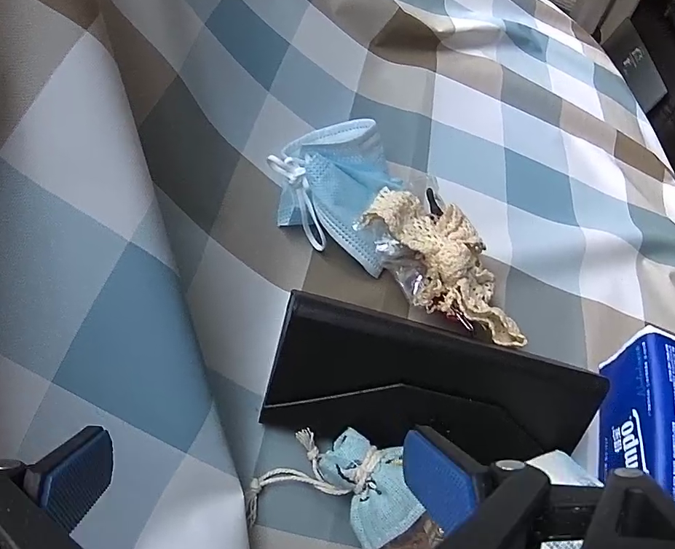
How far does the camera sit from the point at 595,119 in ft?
1.515

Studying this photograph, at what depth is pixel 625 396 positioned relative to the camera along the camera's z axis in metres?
0.275

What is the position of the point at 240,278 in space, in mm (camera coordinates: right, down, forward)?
(-49, 2, 273)

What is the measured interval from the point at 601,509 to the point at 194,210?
0.738 ft

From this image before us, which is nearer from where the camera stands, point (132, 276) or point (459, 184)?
point (132, 276)

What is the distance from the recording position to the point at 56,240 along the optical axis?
0.179m

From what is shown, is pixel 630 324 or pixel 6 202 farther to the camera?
pixel 630 324

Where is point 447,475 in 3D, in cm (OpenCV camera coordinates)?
(2.5, 4.3, 11.0)

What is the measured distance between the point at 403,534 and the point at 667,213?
1.308 feet

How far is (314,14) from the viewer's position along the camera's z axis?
399 millimetres

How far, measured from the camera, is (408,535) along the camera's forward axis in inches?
7.78

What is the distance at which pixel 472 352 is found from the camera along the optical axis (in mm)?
233

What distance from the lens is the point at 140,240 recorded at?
196 millimetres

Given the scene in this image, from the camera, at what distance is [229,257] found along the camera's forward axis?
0.272 metres

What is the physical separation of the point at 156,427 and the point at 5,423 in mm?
60

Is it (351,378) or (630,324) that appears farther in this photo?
(630,324)

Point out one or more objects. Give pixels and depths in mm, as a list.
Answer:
- black stand (424,377): 233 mm
- pouch (373,501): 202 mm
- blue face mask (333,191): 288 mm

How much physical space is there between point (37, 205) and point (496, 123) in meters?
0.356
